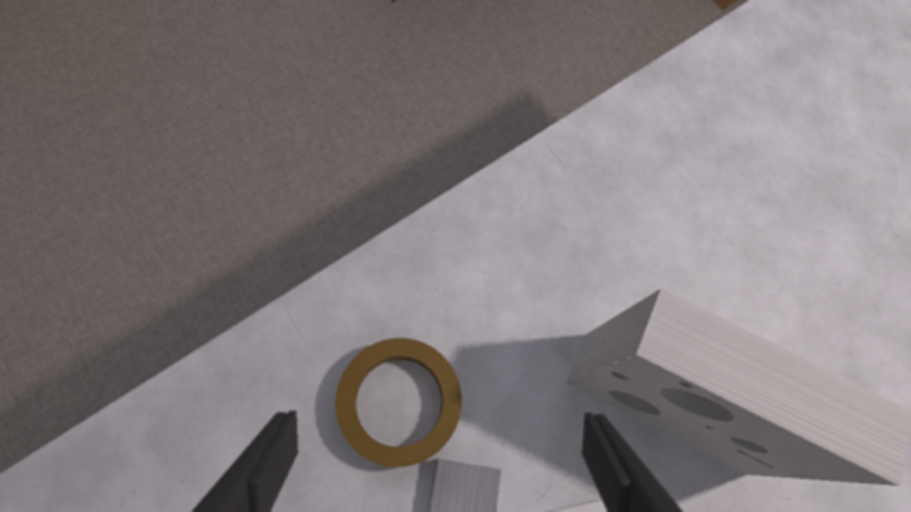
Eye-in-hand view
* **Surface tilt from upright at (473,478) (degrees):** 90
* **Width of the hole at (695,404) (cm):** 5.1
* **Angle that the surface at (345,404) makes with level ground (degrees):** 0
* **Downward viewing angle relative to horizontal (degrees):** 70
